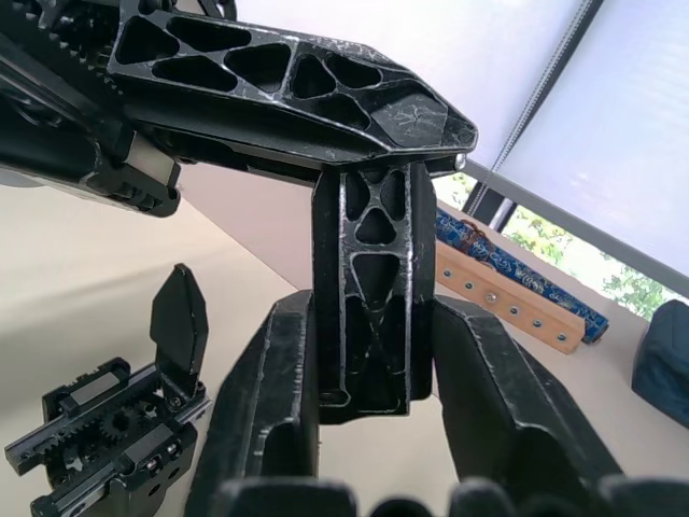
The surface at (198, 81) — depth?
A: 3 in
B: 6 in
A

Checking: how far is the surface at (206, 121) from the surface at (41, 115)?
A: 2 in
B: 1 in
B

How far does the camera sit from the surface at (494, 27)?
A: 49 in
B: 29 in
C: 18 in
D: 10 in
B

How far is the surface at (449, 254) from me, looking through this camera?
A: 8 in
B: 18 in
B

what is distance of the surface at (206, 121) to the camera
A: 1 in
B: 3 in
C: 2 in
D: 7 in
B

